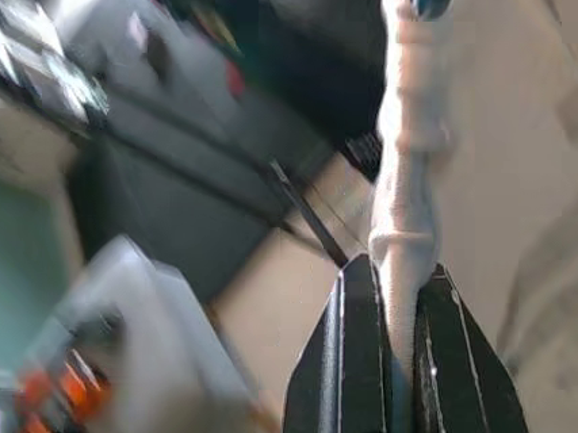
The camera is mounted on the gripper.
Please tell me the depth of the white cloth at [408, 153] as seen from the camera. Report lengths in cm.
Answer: 9.9 centimetres
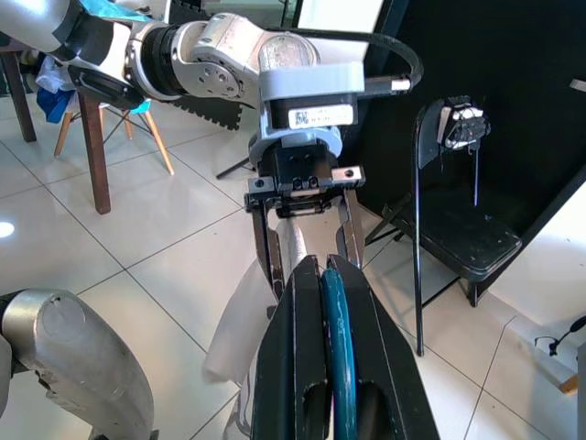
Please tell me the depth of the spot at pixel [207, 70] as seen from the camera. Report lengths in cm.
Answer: 29.8 centimetres
